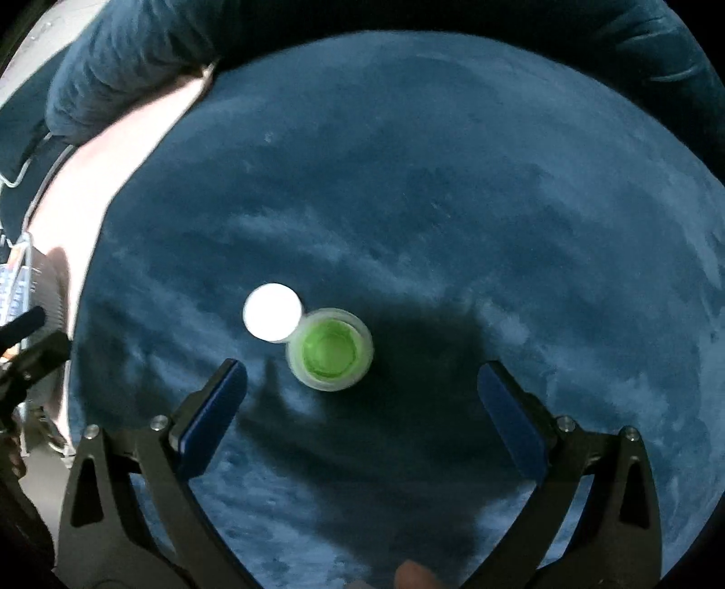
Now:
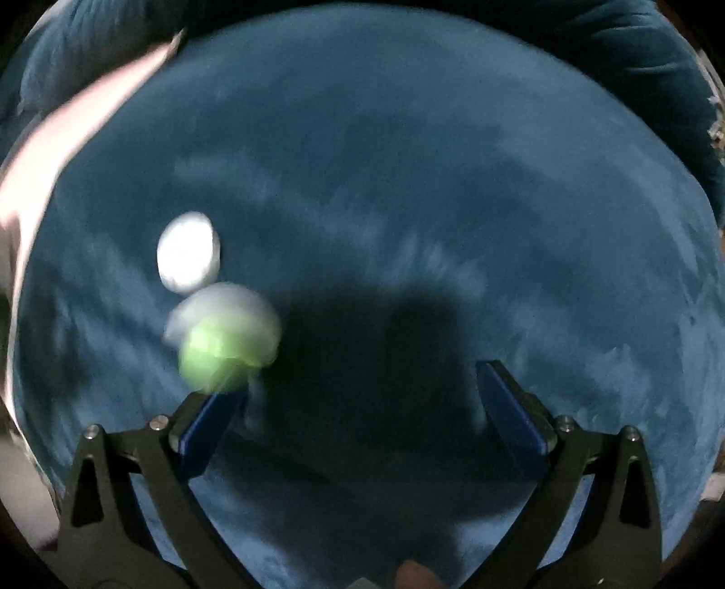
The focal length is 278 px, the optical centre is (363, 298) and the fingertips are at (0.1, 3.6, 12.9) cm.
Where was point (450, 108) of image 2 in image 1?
[489, 149]
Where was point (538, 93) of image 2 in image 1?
[566, 115]
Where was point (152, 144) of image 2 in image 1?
[207, 185]
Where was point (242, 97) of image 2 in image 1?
[293, 137]
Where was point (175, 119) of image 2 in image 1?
[226, 159]
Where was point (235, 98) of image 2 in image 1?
[285, 138]
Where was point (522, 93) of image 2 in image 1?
[552, 117]
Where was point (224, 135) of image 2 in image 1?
[284, 182]
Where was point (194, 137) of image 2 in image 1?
[252, 182]
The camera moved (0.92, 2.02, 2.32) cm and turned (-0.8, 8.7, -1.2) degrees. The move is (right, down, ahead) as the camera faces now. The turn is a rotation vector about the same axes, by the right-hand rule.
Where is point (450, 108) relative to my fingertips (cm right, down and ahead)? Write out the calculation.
Match in image 1: (489, 149)
Lens distortion: too large to triangulate
Depth by eye ≈ 14.2 cm
Right of the camera ≈ 5.6 cm
Down from the camera ≈ -12.2 cm
From the fingertips = (right, down, depth) − fingertips = (5.6, -12.2, 14.2) − (0.1, 3.6, 12.9) = (5.5, -15.8, 1.3) cm
Between the fingers? no
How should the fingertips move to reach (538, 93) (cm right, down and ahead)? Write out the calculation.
Match in image 1: (566, 115)
Lens distortion: too large to triangulate
Depth by eye ≈ 15.6 cm
Right of the camera ≈ 15.3 cm
Down from the camera ≈ -17.9 cm
From the fingertips = (right, down, depth) − fingertips = (15.3, -17.9, 15.6) − (0.1, 3.6, 12.9) = (15.2, -21.5, 2.7) cm
Between the fingers? no
